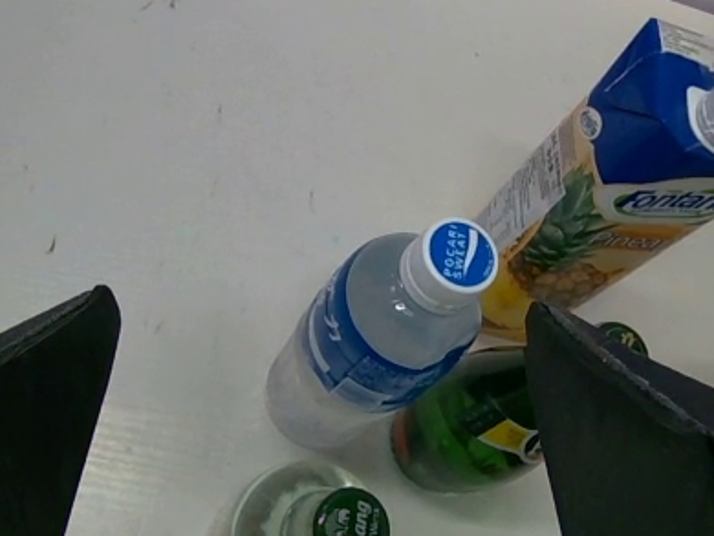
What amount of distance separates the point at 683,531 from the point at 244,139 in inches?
17.26

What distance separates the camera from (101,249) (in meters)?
0.428

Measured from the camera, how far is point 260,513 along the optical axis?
0.280 metres

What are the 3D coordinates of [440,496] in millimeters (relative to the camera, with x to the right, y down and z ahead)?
(49, 135, 431)

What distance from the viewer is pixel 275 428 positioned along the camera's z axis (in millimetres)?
419

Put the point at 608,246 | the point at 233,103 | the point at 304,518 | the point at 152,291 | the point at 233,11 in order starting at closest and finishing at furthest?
1. the point at 304,518
2. the point at 608,246
3. the point at 152,291
4. the point at 233,103
5. the point at 233,11

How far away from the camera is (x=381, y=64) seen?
0.552 metres

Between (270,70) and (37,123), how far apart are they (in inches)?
6.51

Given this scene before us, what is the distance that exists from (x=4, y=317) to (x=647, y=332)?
427 millimetres

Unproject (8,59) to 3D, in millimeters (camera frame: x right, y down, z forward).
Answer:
(-229, -137, 458)

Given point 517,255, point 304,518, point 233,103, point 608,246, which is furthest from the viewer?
point 233,103

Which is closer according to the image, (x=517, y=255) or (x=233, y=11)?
(x=517, y=255)

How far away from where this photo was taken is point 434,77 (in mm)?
563

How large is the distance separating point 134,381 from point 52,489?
294 mm

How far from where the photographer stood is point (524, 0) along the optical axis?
63.3cm

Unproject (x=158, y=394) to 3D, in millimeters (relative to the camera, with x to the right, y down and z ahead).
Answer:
(-112, 71, 406)

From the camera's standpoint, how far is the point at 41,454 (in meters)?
0.116

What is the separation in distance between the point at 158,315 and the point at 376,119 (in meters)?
0.218

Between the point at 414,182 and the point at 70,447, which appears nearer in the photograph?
the point at 70,447

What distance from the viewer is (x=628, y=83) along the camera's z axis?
0.308 m

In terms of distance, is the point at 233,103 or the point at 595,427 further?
the point at 233,103

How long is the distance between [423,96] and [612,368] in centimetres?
47.2

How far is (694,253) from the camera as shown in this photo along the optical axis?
1.872ft
